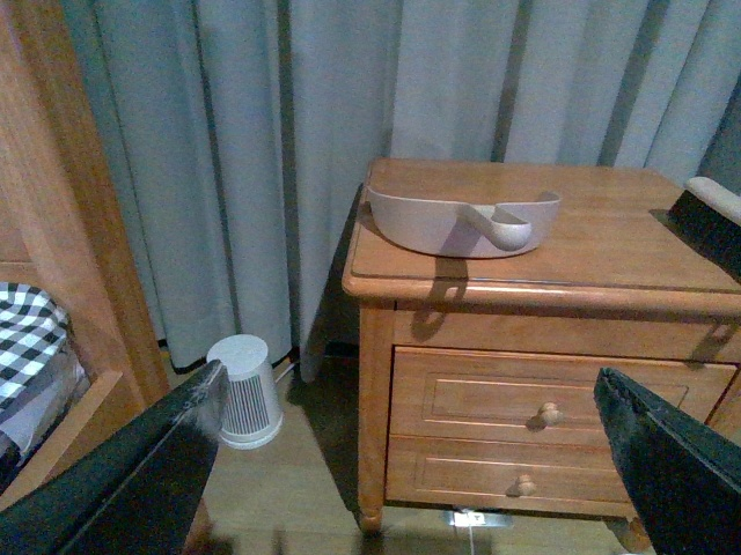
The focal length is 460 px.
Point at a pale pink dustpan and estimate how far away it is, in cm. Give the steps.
Pixel: (444, 228)
Edge pixels: (376, 221), (550, 226)
Span in pixels = √((550 - 376)² + (226 - 221)²) = 174 px
Real span ≈ 18.8 cm
Depth = focal length × real span / span in pixels = 460 × 18.8 / 174 = 49.7 cm
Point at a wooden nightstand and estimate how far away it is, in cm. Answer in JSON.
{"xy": [484, 352], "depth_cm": 50.7}
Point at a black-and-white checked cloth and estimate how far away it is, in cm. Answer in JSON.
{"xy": [31, 320], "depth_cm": 41.7}
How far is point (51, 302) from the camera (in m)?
0.437
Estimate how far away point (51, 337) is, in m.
0.414
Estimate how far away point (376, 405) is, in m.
0.555
